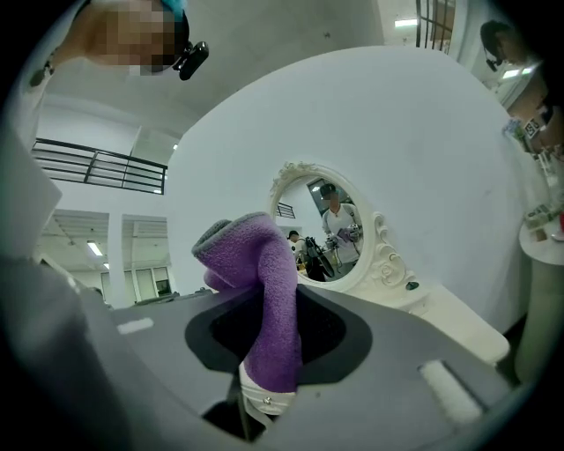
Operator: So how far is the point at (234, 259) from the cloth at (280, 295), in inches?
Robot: It comes to 1.7 inches.
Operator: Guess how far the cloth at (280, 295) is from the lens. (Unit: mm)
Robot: Maybe 90 millimetres.
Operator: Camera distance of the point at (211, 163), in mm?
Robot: Maybe 1182 millimetres.
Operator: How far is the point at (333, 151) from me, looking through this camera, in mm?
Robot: It's roughly 603 millimetres from the lens.
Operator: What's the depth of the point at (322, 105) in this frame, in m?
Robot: Depth: 0.638 metres.
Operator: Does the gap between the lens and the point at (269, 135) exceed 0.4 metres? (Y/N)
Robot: Y
